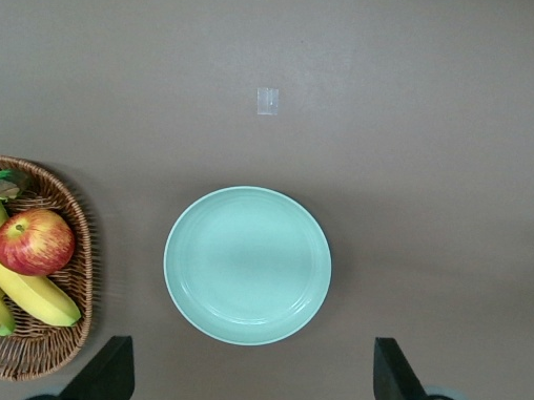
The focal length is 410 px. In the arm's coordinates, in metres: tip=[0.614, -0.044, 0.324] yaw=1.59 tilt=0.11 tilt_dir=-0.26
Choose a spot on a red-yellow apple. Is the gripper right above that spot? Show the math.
Red-yellow apple: pixel (34, 243)
Where the gripper would land: (280, 194)
Gap right in the image ~ -0.263 m
Gap up in the image ~ -0.040 m
Image right, in the arm's axes = (cos(yaw), sin(yaw)) = (cos(1.59), sin(1.59)) = (-0.019, 1.000)
Image up, in the arm's axes = (-sin(yaw), cos(yaw)) = (-1.000, -0.019)
Move = gap right * image right + gap up * image up = -0.263 * (-0.019, 1.000) + (-0.040) * (-1.000, -0.019) = (0.045, -0.262) m
Goal = tip + move = (0.614, -0.044) + (0.045, -0.262) = (0.659, -0.306) m
Length of the move = sqrt(0.045**2 + (-0.262)**2) = 0.266 m
Lined up (within 0.02 m)? 0.266 >= 0.02, so no
